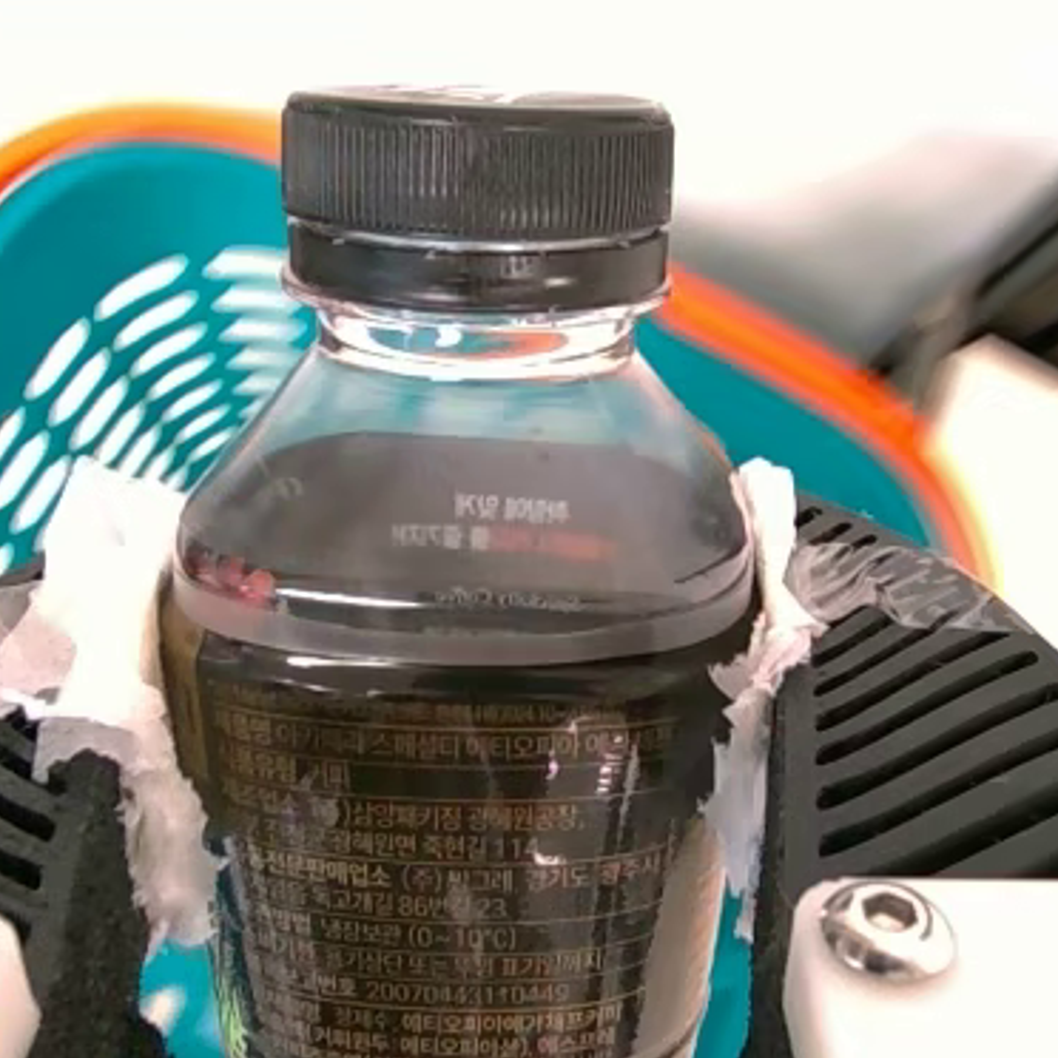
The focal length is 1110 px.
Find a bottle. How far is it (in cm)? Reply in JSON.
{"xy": [456, 590], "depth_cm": 9.1}
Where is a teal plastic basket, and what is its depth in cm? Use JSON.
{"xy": [109, 319], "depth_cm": 29.3}
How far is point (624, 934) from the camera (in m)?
0.102
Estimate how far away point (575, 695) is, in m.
0.091
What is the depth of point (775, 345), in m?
0.287
